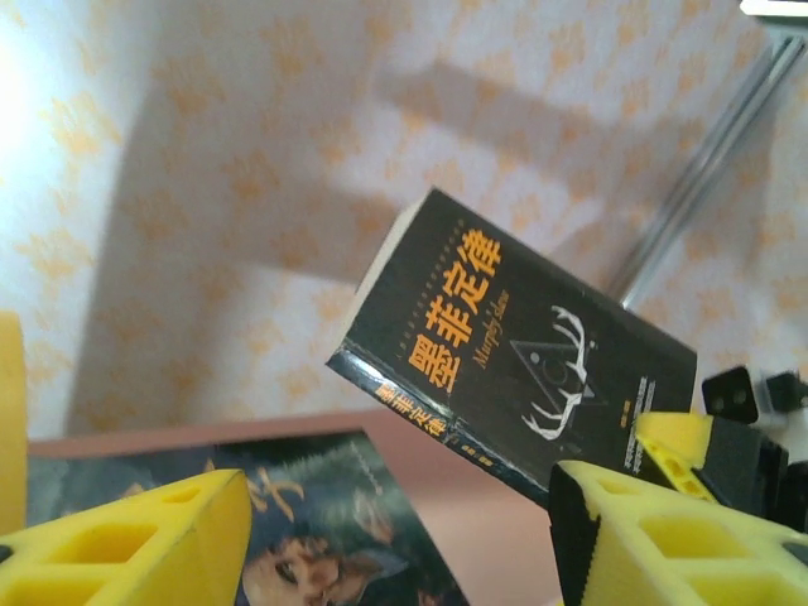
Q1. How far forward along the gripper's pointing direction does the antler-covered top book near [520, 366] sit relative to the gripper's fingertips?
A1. 0.162 m.

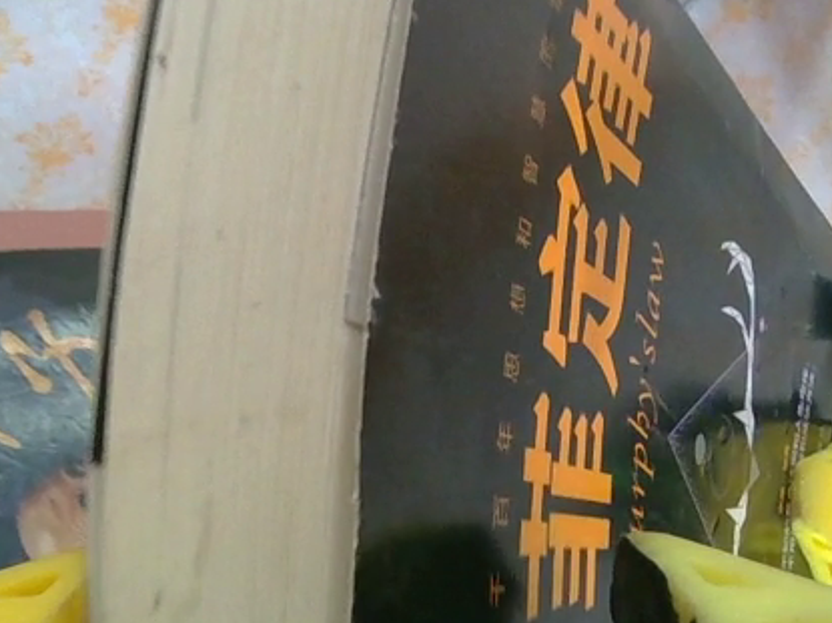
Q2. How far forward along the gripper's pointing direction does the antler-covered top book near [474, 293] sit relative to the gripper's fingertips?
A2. 0.008 m.

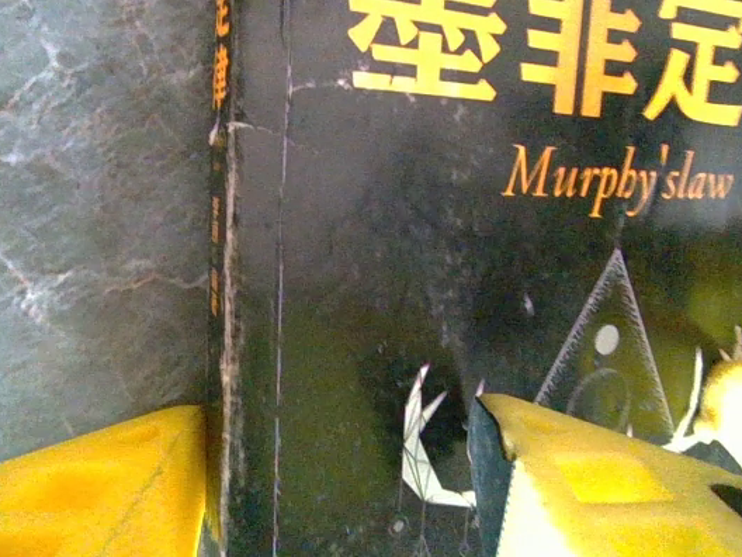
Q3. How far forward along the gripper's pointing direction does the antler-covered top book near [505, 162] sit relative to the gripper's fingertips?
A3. 0.021 m.

